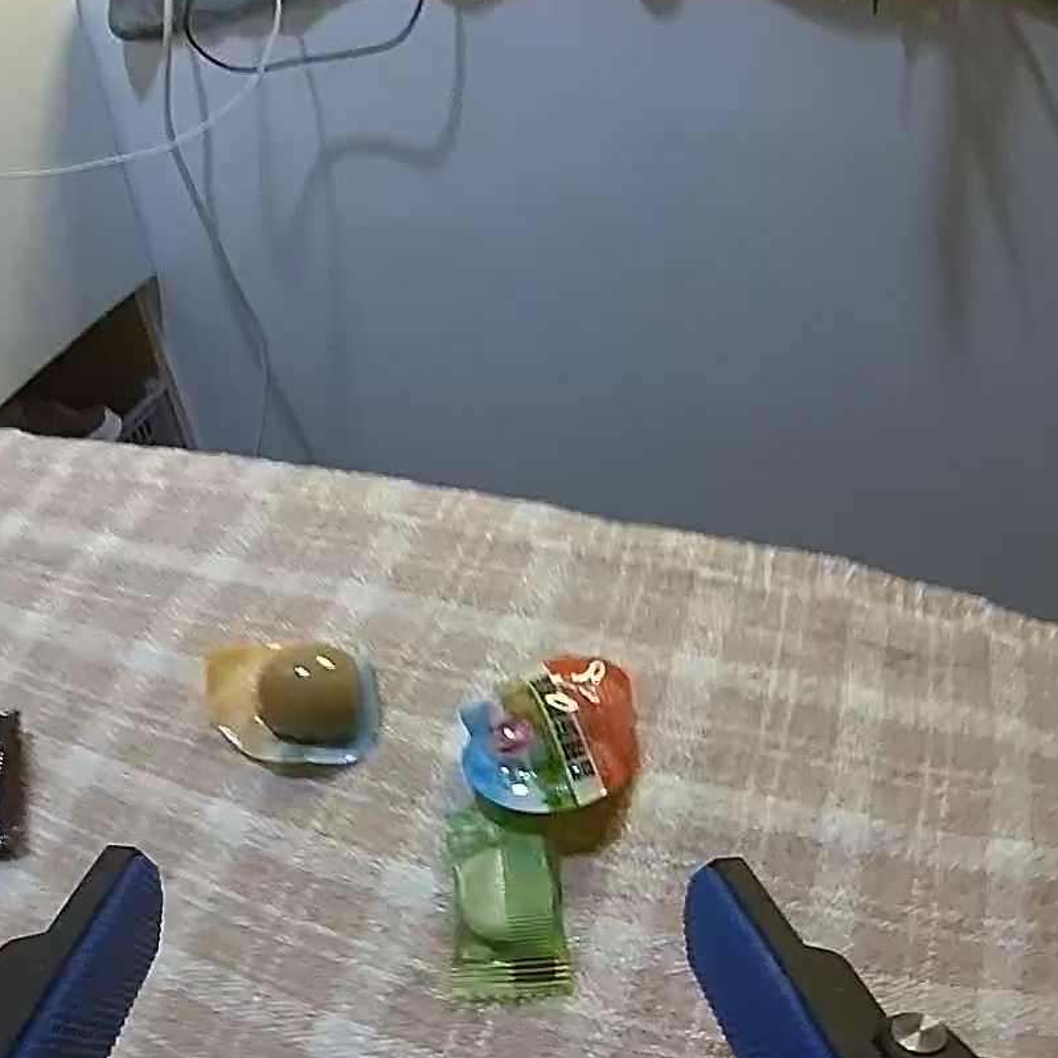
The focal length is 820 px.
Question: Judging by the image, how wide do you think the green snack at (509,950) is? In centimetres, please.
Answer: 2.2

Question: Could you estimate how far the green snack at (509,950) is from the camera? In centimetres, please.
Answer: 16.3

